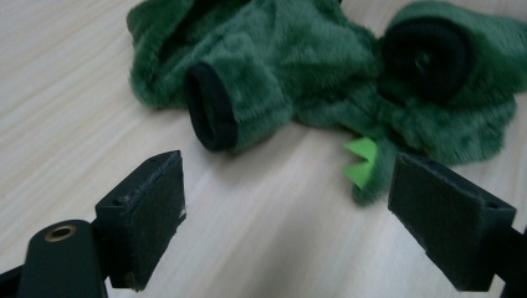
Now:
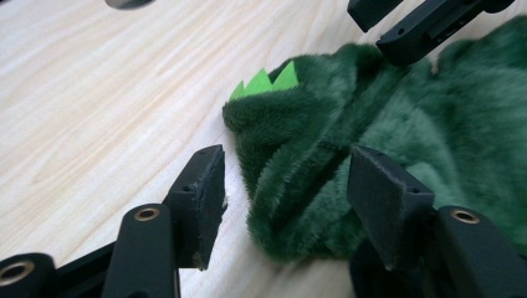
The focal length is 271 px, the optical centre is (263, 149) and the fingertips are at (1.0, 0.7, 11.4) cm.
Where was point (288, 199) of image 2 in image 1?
[160, 64]
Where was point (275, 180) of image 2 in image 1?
[147, 48]
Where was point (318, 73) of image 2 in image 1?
out of view
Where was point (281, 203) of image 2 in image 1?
[152, 66]
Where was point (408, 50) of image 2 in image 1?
out of view
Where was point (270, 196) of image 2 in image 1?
[144, 60]
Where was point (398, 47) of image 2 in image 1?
out of view
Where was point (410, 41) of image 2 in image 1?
out of view
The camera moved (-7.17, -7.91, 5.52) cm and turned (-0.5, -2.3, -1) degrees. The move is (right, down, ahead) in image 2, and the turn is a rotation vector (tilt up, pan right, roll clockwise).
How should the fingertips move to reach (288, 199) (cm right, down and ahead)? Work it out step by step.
Same point in image 1: (160, 64)
Lens distortion: small
Corrected for the turn = (160, 64) rotated by (0.5, 2.3, 1) degrees = (173, 61)
Parallax in y = 61 - 199 = -138 px
Pixels from centre = 61 - 149 = -88 px
Depth = (focal length · move down - pixels from centre · move ahead) / parallax = (271 · (-7.91) - (-88) · 5.52) / (-138) = (-2143.61 - (-485.76)) / (-138) = -1657.85 / (-138) = 12.0 cm
Right of the camera = (x - centre x) · depth / focal length = (288 - 263) · 12.0 / 271 = 1.1 cm
Down from the camera = (y - centre y) · depth / focal length = (199 - 149) · 12.0 / 271 = 2.2 cm
Offset = (right, down, depth) - fingertips = (1.1, 2.2, 12.0) - (1.0, 0.7, 11.4) = (0.1, 1.5, 0.6) cm
Between the fingers? maybe
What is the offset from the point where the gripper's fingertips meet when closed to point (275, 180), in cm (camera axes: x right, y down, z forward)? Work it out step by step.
Same point in image 1: (147, 48)
Lens distortion: small
Corrected for the turn = (147, 48) rotated by (0.5, 2.3, 1) degrees = (161, 45)
Parallax in y = 45 - 180 = -135 px
Pixels from centre = 45 - 149 = -104 px
Depth = (focal length · move down - pixels from centre · move ahead) / parallax = (271 · (-7.91) - (-104) · 5.52) / (-135) = (-2143.61 - (-574.08)) / (-135) = -1569.53 / (-135) = 11.6 cm
Right of the camera = (x - centre x) · depth / focal length = (275 - 263) · 11.6 / 271 = 0.5 cm
Down from the camera = (y - centre y) · depth / focal length = (180 - 149) · 11.6 / 271 = 1.3 cm
Offset = (right, down, depth) - fingertips = (0.5, 1.3, 11.6) - (1.0, 0.7, 11.4) = (-0.5, 0.6, 0.2) cm
Between the fingers? yes
